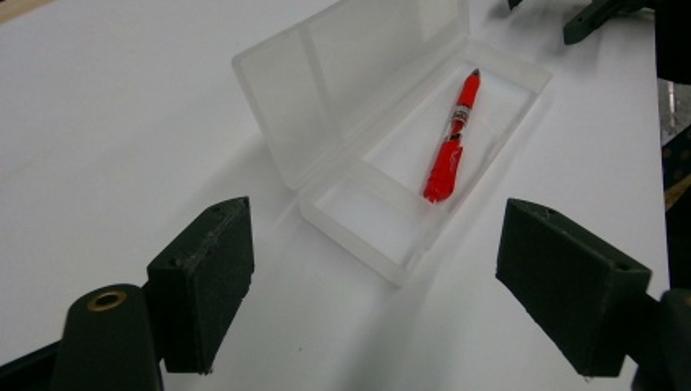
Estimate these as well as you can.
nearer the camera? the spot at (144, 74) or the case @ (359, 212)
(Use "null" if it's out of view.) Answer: case @ (359, 212)
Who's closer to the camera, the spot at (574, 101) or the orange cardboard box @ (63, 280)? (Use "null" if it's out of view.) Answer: null
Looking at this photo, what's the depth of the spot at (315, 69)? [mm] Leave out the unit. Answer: 179
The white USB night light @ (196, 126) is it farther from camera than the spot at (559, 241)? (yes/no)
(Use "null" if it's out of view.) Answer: null
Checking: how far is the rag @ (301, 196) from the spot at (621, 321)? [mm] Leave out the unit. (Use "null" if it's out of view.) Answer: null
